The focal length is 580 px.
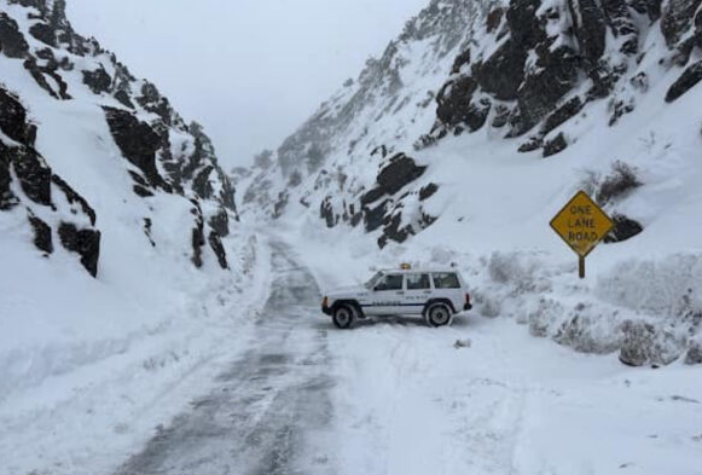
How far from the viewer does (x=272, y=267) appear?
36264 millimetres

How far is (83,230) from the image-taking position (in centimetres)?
1428

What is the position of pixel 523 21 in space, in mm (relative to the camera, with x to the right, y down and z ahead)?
(9898, -12389, 32975)

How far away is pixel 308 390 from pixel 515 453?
4.21 metres

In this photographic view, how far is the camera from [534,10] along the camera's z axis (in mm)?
32282

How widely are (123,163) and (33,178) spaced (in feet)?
34.2

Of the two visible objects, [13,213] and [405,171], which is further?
[405,171]

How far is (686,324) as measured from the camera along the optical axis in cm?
846

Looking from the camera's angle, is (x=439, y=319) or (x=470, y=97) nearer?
(x=439, y=319)

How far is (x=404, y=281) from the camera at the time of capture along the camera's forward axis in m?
16.5

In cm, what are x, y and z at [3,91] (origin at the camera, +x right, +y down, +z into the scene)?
(-893, -375, 1485)

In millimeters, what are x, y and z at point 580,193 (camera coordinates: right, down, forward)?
(4676, -886, 11760)

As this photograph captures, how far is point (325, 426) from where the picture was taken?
7640 millimetres

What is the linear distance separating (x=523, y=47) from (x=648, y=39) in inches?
327

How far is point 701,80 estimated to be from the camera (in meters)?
19.7

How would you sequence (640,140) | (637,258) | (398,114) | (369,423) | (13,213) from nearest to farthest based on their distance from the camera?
(369,423), (637,258), (13,213), (640,140), (398,114)

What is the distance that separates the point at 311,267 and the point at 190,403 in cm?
2675

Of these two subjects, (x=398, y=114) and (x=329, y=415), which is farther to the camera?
(x=398, y=114)

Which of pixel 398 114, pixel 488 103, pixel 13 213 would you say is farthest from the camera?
pixel 398 114

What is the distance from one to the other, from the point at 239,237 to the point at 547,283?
38.9 m

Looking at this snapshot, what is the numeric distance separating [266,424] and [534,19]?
99.6 ft

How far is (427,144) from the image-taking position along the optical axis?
41.2 metres

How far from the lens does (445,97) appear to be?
39989 mm
